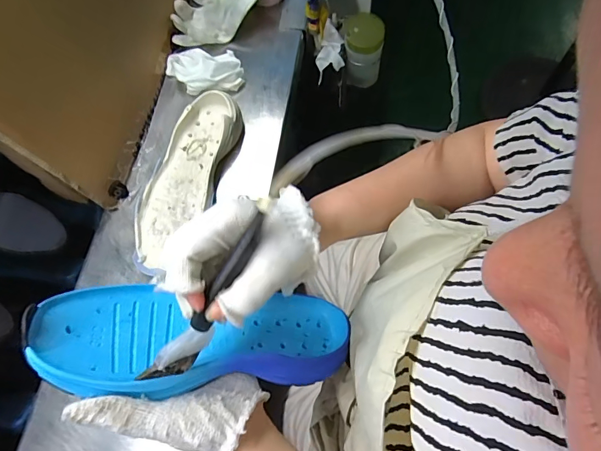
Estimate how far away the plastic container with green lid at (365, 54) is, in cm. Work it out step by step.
Edges: (360, 12), (370, 87)
Real span ~ 14.8 cm
Span in the image = sqrt((370 - 360)**2 + (87 - 12)**2) = 76 px
Focal length ~ 410 px
Depth = focal length * real span / span in the image = 410 * 14.8 / 76 = 79.8 cm
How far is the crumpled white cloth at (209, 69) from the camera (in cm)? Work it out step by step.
Edges: (166, 74), (243, 68)
Real span ~ 12.5 cm
Span in the image = sqrt((243 - 166)**2 + (74 - 68)**2) = 77 px
Depth = focal length * real span / span in the image = 410 * 12.5 / 77 = 66.6 cm
